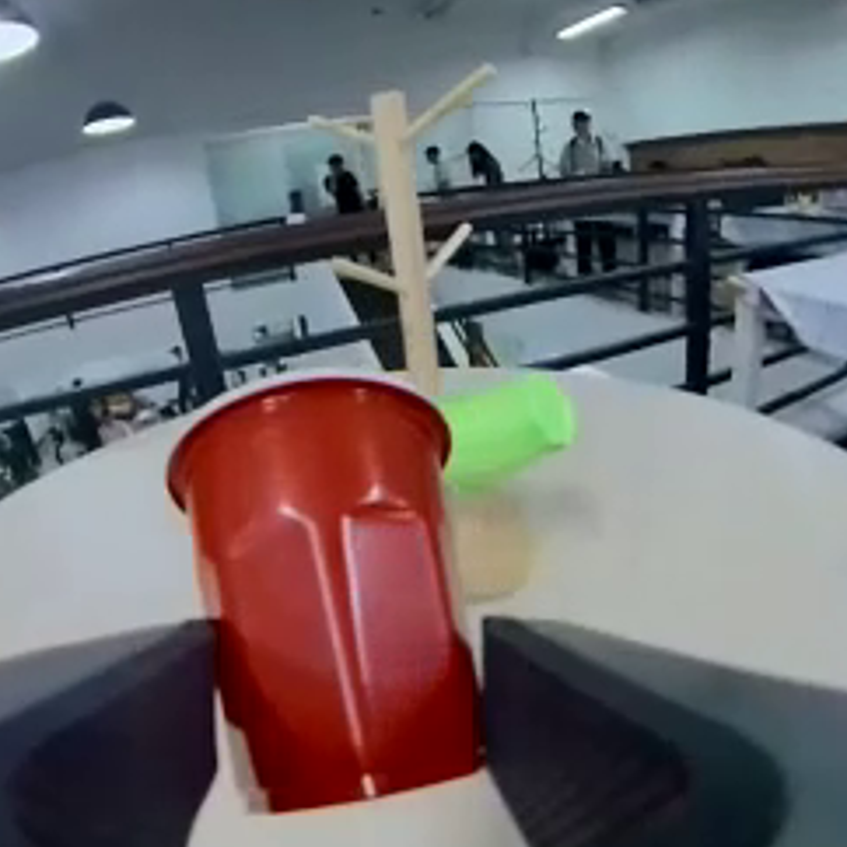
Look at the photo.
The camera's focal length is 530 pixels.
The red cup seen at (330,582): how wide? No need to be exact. 5 cm
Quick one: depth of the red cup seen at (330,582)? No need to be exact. 9 cm
